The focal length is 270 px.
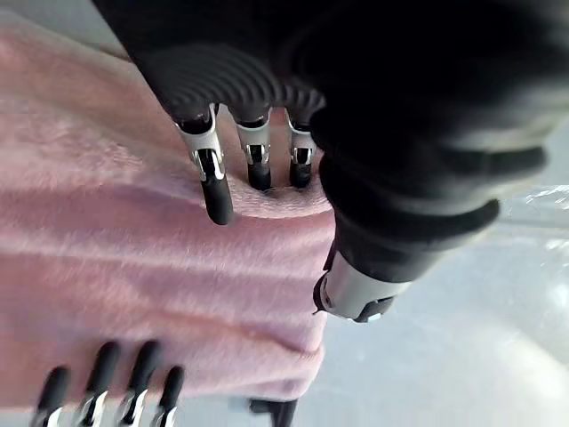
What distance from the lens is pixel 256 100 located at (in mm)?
86

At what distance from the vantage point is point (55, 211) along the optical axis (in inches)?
6.19

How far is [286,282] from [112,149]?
0.446ft

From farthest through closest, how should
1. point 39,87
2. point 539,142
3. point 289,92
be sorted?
1. point 39,87
2. point 289,92
3. point 539,142

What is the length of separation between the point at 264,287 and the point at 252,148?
4.07 inches

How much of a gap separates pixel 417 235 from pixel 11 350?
8.70 inches

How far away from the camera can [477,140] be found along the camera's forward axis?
0.05 m

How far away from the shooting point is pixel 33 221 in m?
0.15

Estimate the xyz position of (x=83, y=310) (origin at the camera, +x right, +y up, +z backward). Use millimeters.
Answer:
(-125, -53, -162)

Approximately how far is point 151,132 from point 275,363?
0.19 m

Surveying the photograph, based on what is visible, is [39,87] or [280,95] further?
[39,87]

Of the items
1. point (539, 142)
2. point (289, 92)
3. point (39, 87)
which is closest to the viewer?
point (539, 142)

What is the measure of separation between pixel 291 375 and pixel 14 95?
0.26 m

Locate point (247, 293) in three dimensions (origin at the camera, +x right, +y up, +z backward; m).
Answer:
(-0.032, -0.052, -0.197)

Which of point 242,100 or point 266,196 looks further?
point 266,196

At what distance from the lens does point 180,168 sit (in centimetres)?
15.1

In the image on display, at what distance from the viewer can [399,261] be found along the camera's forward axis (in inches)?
2.91

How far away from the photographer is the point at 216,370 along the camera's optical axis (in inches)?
8.09

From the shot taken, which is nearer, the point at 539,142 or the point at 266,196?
the point at 539,142

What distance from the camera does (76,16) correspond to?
0.15 metres

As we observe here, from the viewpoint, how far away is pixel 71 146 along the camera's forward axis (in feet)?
0.47

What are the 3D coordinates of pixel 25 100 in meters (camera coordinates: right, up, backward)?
(-0.142, 0.065, -0.142)

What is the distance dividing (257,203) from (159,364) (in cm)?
13.3
